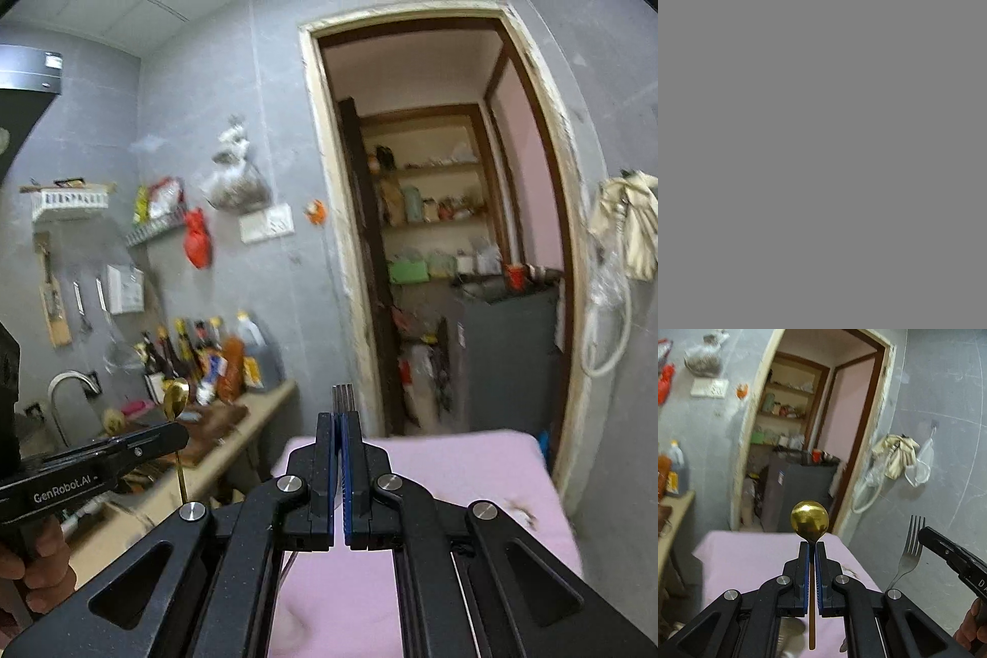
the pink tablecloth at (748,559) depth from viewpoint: 42.5 cm.
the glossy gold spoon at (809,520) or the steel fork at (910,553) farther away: The steel fork.
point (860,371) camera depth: 132.8 cm.
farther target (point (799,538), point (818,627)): Point (799,538).
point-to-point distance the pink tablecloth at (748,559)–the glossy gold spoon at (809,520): 40.3 cm.
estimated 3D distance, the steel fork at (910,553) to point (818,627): 29.0 cm.
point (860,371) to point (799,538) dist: 162.4 cm.
